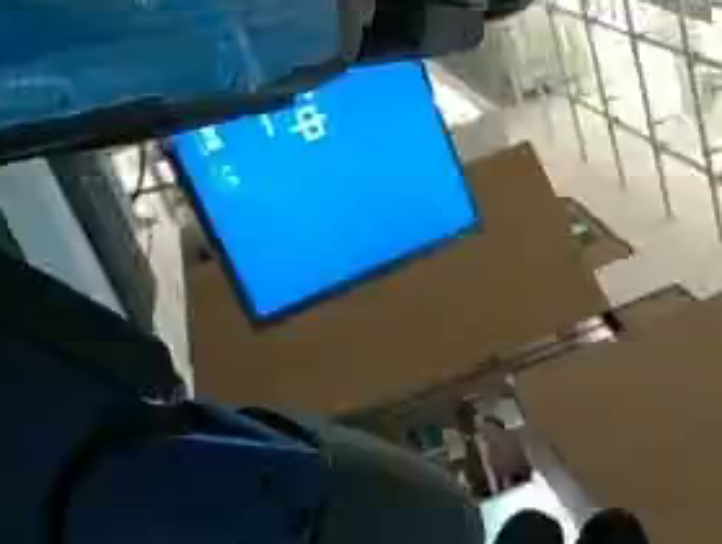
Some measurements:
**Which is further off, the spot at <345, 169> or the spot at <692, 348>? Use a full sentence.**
Of the spot at <345, 169> and the spot at <692, 348>, the one farther from the camera is the spot at <692, 348>.

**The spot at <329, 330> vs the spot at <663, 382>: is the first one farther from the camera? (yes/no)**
yes

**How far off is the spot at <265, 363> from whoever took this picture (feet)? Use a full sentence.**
The spot at <265, 363> has a depth from the camera of 12.8 feet.

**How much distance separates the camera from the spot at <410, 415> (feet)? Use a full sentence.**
The spot at <410, 415> has a depth from the camera of 12.2 feet.

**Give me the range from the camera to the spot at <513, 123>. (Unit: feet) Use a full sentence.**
The distance between the lens and the spot at <513, 123> is 18.9 feet.

